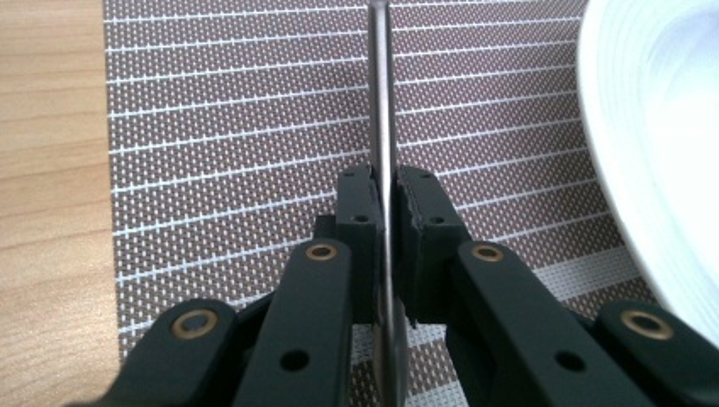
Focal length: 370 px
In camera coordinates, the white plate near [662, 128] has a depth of 0.137 meters.
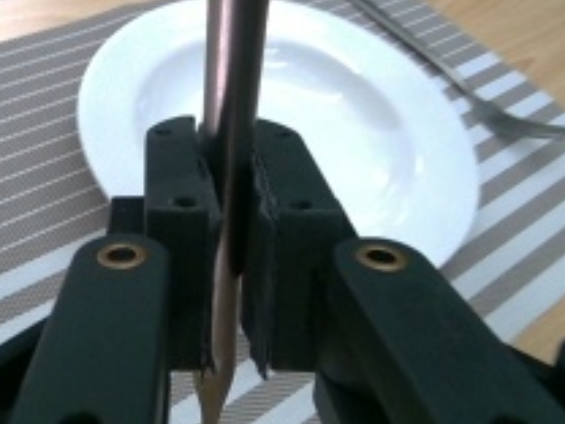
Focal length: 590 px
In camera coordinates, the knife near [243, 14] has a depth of 0.083 meters.
